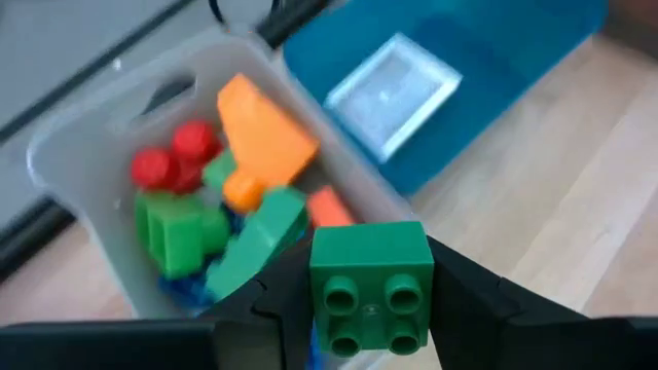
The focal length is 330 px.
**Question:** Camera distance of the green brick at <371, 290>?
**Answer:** 86 millimeters, roughly.

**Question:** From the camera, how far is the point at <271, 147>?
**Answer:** I'd estimate 186 millimeters.

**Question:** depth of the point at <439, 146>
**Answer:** 253 millimeters or so.

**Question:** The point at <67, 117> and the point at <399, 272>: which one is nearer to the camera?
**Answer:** It looks like the point at <399, 272> is nearer.

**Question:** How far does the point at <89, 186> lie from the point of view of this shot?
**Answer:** About 191 millimeters from the camera.

